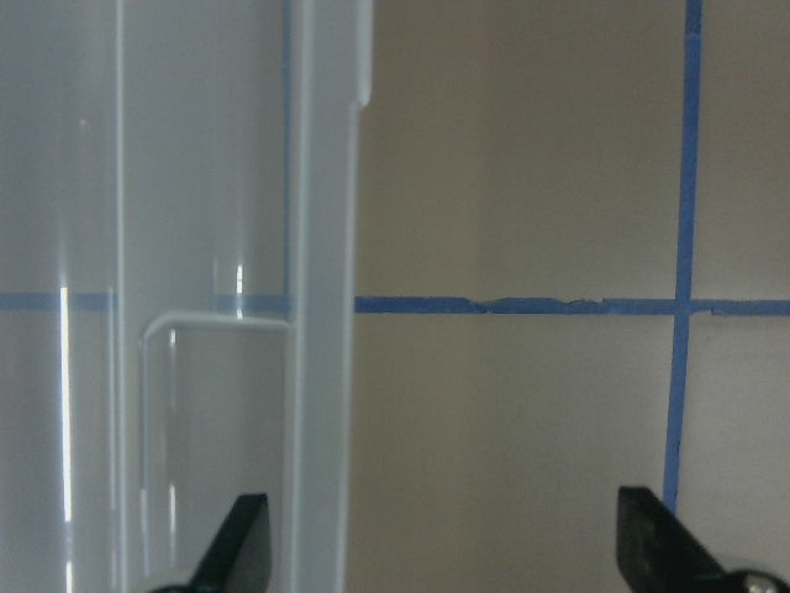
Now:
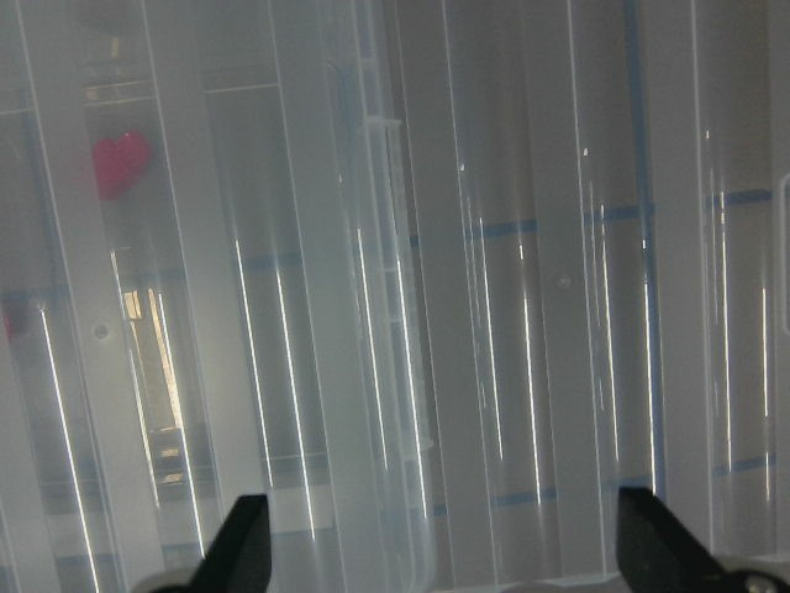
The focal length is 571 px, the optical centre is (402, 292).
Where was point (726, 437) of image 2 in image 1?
out of view
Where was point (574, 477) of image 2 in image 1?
out of view
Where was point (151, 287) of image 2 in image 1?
out of view
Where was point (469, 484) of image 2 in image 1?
out of view
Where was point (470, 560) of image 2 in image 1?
out of view
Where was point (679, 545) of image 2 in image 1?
on the gripper
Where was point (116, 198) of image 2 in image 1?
out of view
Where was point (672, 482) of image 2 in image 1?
out of view
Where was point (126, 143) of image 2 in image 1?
out of view
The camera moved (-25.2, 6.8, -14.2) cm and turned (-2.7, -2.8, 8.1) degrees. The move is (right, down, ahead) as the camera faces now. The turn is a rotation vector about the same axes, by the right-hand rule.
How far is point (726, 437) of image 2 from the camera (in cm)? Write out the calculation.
Same point in image 1: out of view, so can't triangulate
Depth ≈ 51.4 cm
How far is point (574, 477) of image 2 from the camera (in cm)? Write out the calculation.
Same point in image 1: out of view, so can't triangulate
Depth ≈ 51.3 cm
